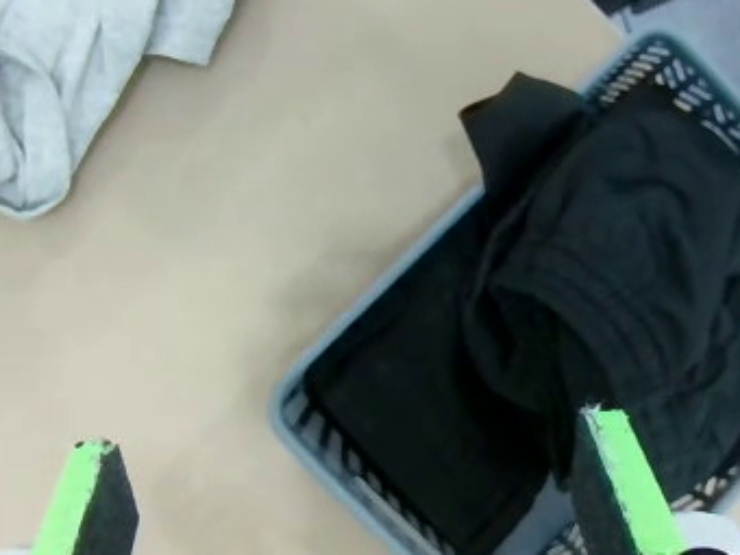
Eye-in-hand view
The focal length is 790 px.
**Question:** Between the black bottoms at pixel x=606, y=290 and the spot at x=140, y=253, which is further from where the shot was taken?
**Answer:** the spot at x=140, y=253

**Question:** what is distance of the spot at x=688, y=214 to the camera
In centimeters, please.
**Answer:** 35.6 cm

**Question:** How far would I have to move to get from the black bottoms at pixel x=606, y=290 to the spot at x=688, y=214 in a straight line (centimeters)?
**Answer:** 5.7 cm

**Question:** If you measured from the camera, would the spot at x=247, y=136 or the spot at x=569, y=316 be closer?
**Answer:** the spot at x=569, y=316

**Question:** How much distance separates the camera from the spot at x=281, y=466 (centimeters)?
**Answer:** 50.2 cm

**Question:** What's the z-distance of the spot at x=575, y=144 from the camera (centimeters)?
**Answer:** 38.2 cm

